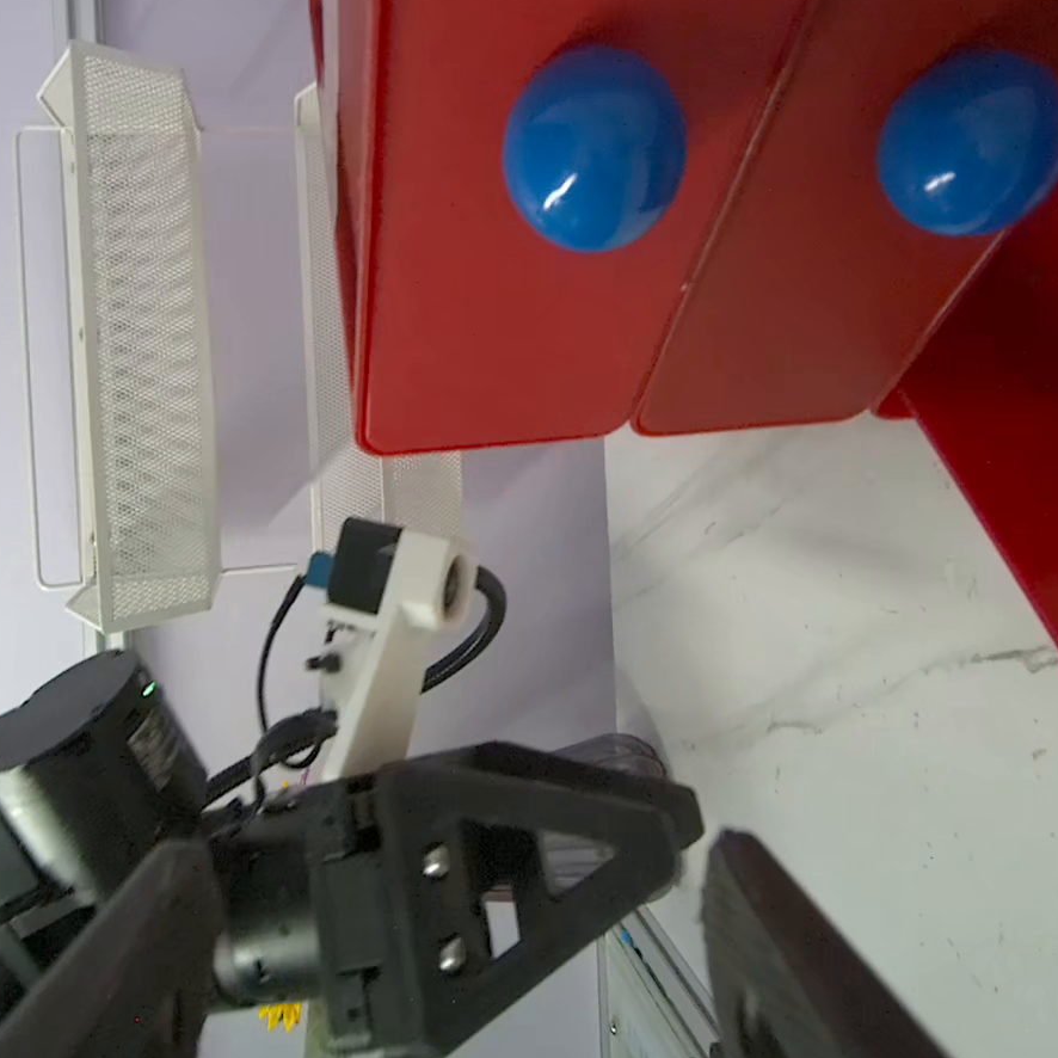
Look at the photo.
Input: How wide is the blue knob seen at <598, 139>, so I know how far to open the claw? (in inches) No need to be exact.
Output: 1
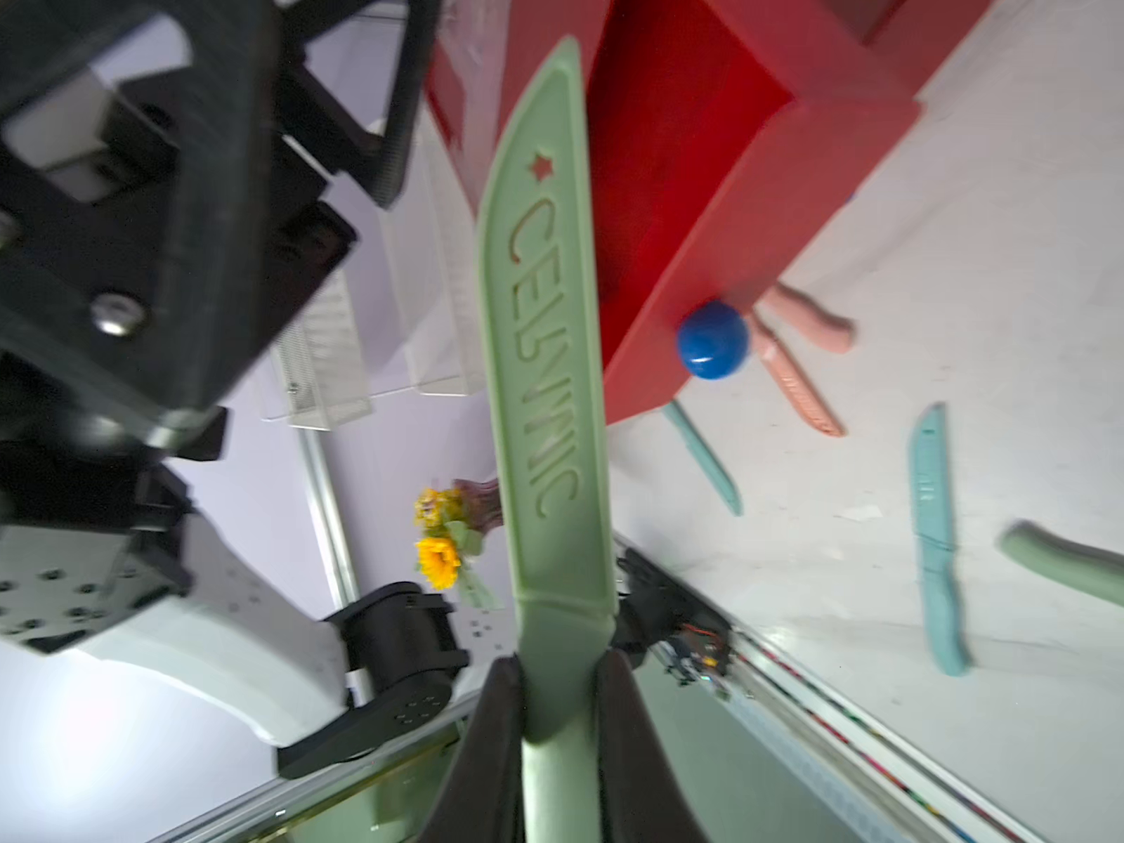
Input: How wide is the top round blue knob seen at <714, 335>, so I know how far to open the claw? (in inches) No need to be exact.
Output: 1
